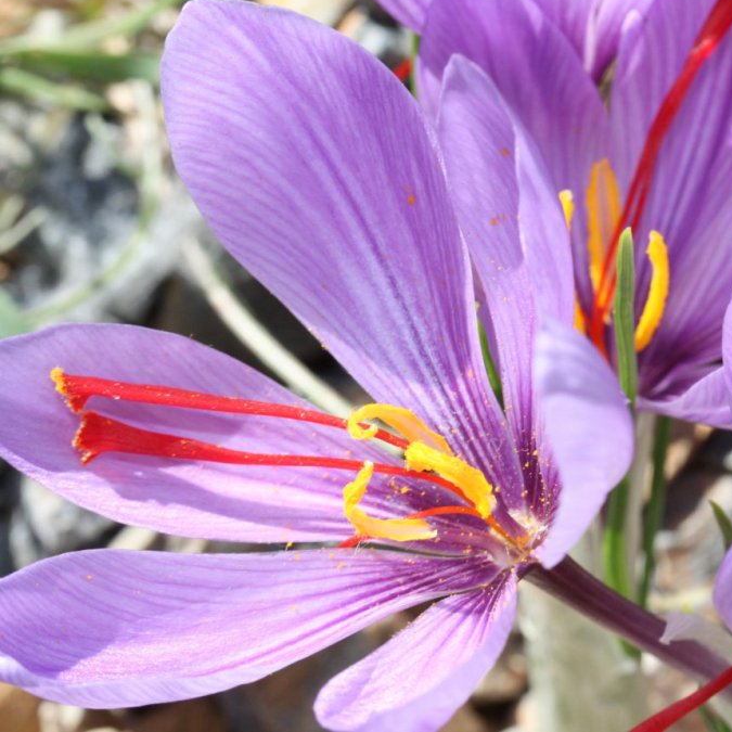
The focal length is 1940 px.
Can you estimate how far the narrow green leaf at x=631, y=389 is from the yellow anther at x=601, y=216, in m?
about 0.018 m
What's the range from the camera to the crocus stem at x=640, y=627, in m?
about 0.117 m
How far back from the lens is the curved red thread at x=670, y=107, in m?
about 0.129 m
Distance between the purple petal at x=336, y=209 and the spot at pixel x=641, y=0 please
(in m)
about 0.026 m
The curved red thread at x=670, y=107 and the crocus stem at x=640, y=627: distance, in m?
about 0.035 m
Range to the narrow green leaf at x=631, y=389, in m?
about 0.120 m
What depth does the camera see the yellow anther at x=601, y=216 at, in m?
about 0.133 m
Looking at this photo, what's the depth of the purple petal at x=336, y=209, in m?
about 0.123 m
